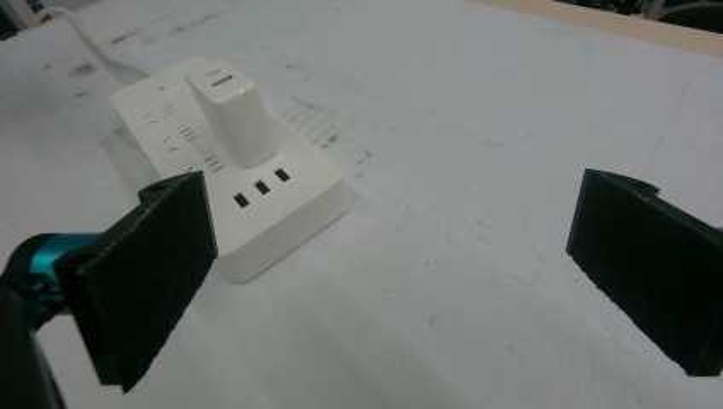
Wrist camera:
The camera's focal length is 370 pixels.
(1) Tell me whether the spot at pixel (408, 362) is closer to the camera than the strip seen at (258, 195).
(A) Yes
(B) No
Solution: (A) Yes
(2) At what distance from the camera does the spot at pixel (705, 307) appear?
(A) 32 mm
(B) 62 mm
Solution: (B) 62 mm
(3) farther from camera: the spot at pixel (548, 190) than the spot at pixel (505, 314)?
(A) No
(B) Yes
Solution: (B) Yes
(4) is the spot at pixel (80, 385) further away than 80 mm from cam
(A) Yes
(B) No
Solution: (A) Yes
